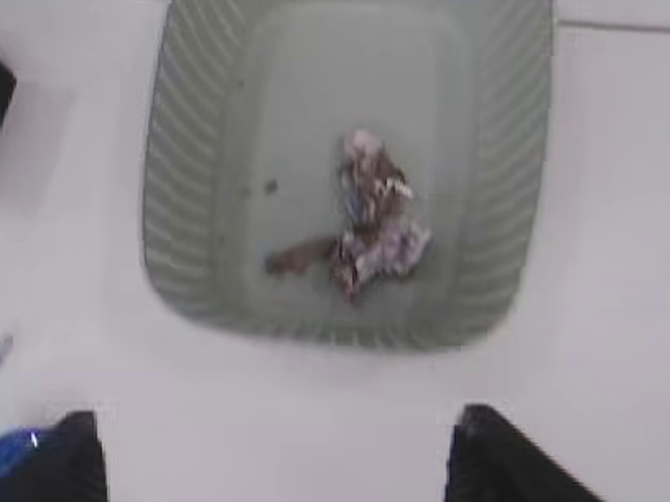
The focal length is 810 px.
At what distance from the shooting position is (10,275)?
0.401m

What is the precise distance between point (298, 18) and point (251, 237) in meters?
0.119

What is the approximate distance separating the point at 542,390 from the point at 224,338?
15.4cm

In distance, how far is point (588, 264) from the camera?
40.2cm

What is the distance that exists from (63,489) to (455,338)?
10.08 inches

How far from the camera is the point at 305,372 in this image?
39.2 centimetres

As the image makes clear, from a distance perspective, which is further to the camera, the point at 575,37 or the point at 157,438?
the point at 575,37

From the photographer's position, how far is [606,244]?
0.403 m

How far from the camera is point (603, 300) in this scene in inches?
15.69

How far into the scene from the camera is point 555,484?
9.5 cm

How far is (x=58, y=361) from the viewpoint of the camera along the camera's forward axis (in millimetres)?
393

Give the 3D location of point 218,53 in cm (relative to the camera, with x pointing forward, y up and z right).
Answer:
(39.5, 9.7, -5.7)

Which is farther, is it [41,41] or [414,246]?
[41,41]

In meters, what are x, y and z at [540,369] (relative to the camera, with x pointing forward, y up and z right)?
(0.392, -0.056, 0.097)

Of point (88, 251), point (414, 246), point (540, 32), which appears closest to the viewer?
point (540, 32)

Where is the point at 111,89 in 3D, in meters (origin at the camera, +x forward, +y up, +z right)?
(0.421, 0.085, -0.118)

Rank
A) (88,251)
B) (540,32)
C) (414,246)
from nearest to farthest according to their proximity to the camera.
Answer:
(540,32)
(414,246)
(88,251)

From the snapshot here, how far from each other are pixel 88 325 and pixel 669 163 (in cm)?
29.7

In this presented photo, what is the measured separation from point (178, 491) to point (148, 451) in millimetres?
24

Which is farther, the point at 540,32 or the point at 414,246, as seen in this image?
the point at 414,246

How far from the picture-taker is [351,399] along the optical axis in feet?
1.278

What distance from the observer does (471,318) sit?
0.347 m

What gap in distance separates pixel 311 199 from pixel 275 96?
0.193 ft
